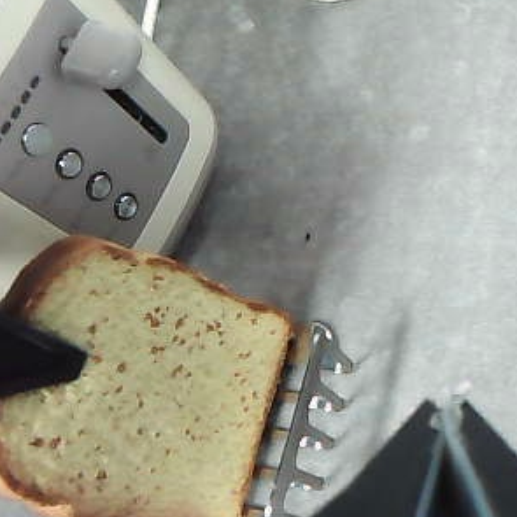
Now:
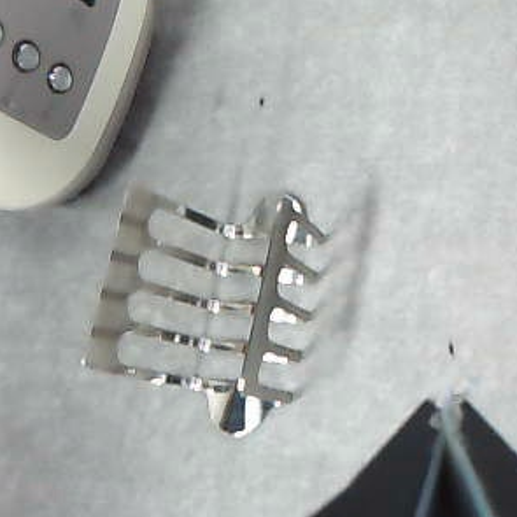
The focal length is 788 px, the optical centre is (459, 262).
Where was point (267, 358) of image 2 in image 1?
[293, 485]
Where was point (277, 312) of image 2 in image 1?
[306, 440]
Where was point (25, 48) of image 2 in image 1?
[99, 179]
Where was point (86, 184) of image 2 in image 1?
hidden
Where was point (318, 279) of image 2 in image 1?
[344, 407]
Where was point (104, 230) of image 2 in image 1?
hidden
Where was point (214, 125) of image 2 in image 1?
[261, 255]
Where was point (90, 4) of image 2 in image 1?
[161, 141]
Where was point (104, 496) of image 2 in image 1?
out of view
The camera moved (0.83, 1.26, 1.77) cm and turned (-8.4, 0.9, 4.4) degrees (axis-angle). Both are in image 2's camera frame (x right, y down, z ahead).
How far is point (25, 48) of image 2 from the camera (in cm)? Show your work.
Match in image 1: (99, 179)
Lens distortion: small
With the camera's turn undone = (99, 179) rotated by (8.4, -0.9, -4.4) degrees = (65, 88)
Disparity in x = 65 - 25 = 40 px
Pixels from centre = 65 - 459 = -394 px
Depth = (focal length · move right - pixels from centre · move ahead) / disparity = (788 · 0.83 - (-394) · 1.77) / 40 = (654.04 - (-697.38)) / 40 = 1351.42 / 40 = 33.8 cm
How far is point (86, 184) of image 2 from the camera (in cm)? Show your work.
Match in image 1: hidden, so can't triangulate
Depth ≈ 39.8 cm
